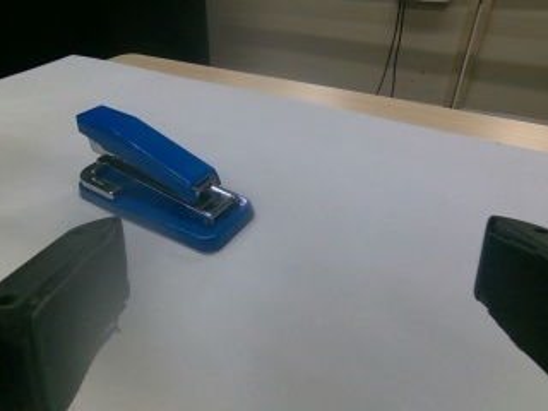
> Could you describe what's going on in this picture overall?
A blue stapler with shiny metal parts sits on a white tabletop surface, with a pale wooden edge visible along the far side. Two dark gripper fingers reach in from the left and right edges of the view. Behind the table there is a beige wall with some dark cables hanging in front of it.
> Is the wall seen at column 504, row 52 more in the foreground than the white table seen at column 382, row 213? Write 1 for yes and 0 for no.
0
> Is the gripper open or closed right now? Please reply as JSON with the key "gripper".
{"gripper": "open"}
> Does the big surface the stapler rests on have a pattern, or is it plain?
Plain, with no pattern
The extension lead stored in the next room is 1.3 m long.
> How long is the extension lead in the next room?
The extension lead in the next room is 1.3 m long.
